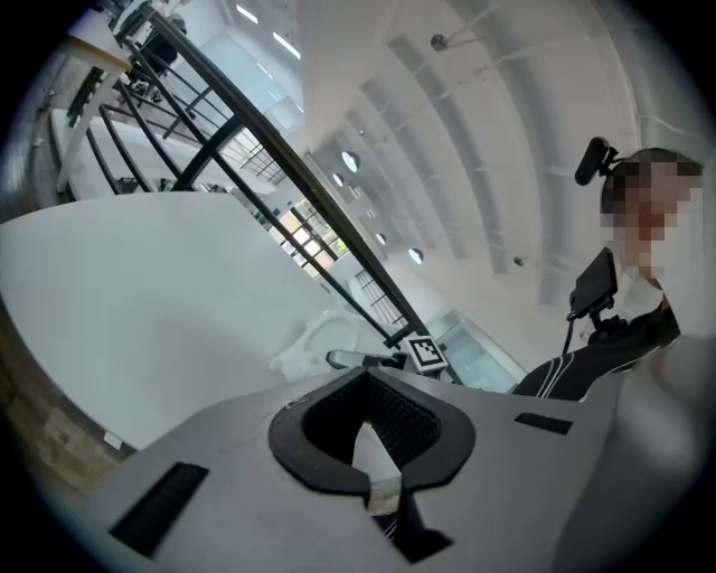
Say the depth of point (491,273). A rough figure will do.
In camera coordinates, point (491,273) has a depth of 14 ft.
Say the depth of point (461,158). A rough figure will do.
In camera coordinates, point (461,158) has a depth of 9 ft.
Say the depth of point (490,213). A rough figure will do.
In camera coordinates, point (490,213) has a depth of 10 ft.
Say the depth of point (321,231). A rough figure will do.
In camera coordinates, point (321,231) has a depth of 23 ft.
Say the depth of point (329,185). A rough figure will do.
In camera coordinates, point (329,185) has a depth of 21 ft.
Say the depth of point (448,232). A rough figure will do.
In camera coordinates, point (448,232) has a depth of 15 ft.
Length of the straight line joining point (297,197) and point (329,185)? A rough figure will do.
The estimated distance from point (329,185) to point (297,197) is 5 ft.
